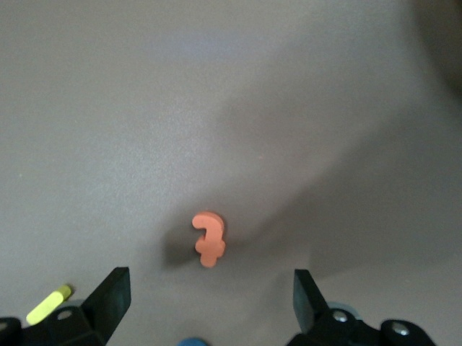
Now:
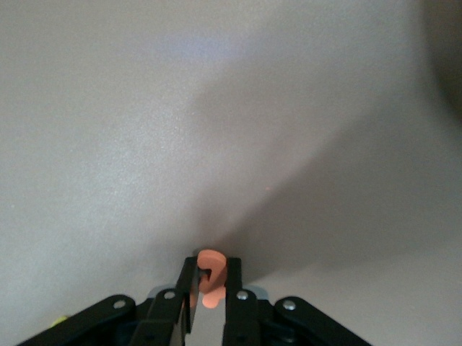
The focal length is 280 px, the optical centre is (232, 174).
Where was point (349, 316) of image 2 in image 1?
[341, 288]
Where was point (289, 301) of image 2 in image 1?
on the gripper
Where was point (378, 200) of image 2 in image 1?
[368, 169]
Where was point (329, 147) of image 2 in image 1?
[319, 116]
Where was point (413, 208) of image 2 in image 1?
[404, 177]
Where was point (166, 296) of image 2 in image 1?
on the gripper
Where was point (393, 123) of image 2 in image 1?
[382, 91]
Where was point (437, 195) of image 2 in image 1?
[427, 164]
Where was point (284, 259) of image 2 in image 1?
[275, 229]
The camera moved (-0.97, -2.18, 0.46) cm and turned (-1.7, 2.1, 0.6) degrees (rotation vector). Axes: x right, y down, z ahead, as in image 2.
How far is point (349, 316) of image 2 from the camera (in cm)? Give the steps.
In image 1: (341, 288)
Lens distortion: small
With the camera's turn undone = (341, 288) rotated by (1.7, -2.1, -0.6) degrees = (329, 276)
Parallax in y = 276 - 316 = -40 px
Pixels from centre = 276 - 174 = 102 px
Depth = (focal length * move down - pixels from centre * move ahead) / parallax = (280 * (-2.18) - 102 * 0.46) / (-40) = (-610.4 - 46.92) / (-40) = -657.32 / (-40) = 16.4 cm
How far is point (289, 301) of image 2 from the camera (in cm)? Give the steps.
In image 1: it moves with the camera, so can't triangulate
Depth ~ 11.0 cm
